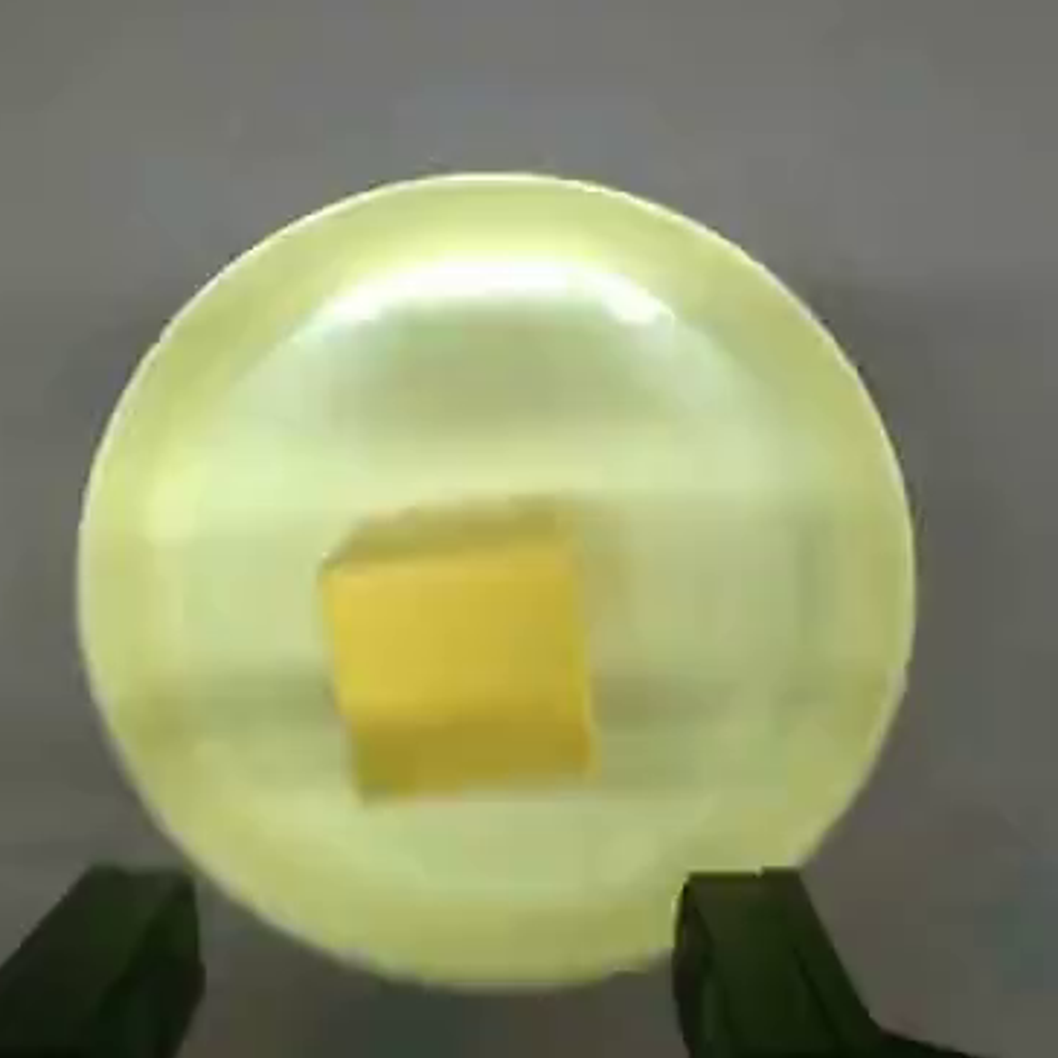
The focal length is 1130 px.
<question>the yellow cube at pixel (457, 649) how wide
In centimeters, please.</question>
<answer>Maybe 5 cm.</answer>
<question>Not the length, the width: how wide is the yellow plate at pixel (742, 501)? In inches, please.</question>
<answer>About 7 in.</answer>
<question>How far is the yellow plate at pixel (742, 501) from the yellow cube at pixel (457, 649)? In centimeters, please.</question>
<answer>They're about 8 cm apart.</answer>
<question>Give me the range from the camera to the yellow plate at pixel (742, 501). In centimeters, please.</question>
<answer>It's 26 cm away.</answer>
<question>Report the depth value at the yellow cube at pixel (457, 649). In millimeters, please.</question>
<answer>The depth is 221 mm.</answer>
